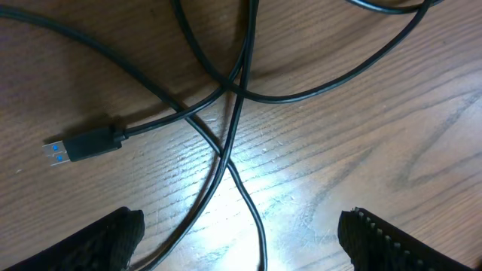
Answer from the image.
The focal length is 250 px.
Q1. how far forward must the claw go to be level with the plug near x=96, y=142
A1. Something like 1.9 inches.

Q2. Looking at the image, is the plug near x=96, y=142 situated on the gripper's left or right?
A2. Left for the plug near x=96, y=142.

